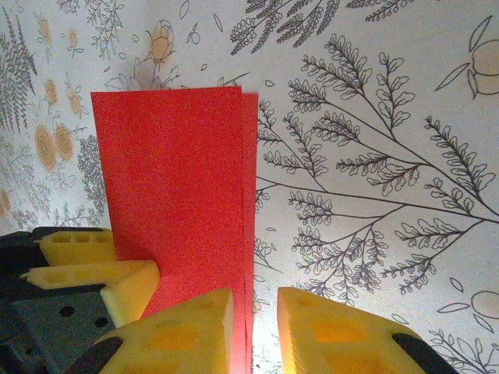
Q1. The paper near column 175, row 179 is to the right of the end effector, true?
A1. No.

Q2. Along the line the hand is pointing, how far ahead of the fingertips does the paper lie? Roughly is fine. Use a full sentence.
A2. The approach depth from the fingertips to the paper is about 7 centimetres.

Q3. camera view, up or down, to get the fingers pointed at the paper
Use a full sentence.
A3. In the camera picture, the vertical way to aim at the paper is up.

